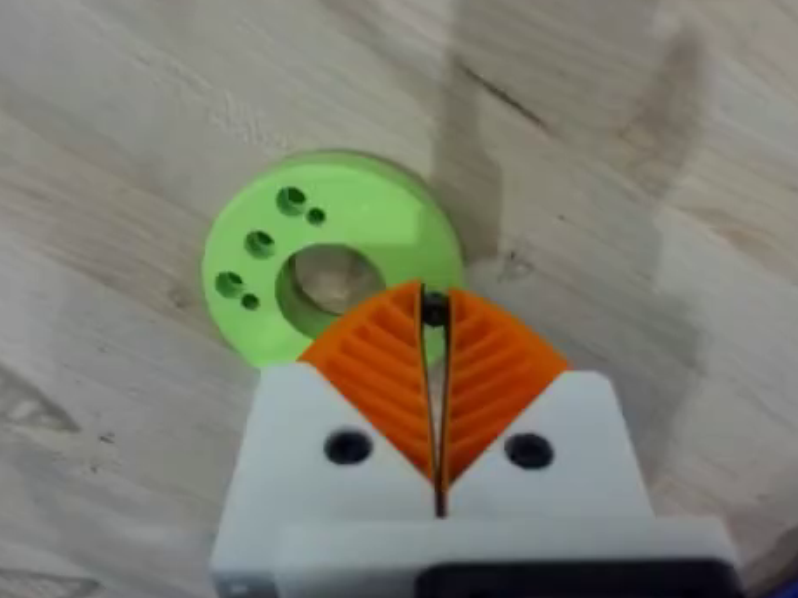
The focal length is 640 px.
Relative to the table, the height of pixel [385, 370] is ninety-two millimetres.
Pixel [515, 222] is zero millimetres above the table.
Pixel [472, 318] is seventy-eight millimetres above the table.
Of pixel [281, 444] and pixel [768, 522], pixel [768, 522] is lower.
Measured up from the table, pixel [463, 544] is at one hundred forty-five millimetres.
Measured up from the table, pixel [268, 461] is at one hundred twenty millimetres.
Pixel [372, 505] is one hundred twenty-eight millimetres above the table.
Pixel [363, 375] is ninety-three millimetres above the table.
